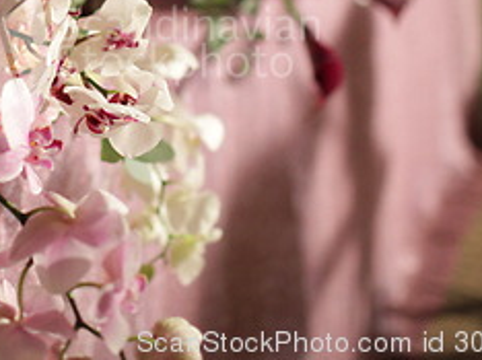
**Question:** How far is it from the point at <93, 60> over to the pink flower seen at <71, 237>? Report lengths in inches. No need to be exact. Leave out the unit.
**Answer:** 5

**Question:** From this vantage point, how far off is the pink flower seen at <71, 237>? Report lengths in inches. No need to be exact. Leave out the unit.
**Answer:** 37

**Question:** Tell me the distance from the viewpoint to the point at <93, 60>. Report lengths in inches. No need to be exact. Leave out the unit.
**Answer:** 40

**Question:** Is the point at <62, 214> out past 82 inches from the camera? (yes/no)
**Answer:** No

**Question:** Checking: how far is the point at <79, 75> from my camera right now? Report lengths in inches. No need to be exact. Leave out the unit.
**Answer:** 40

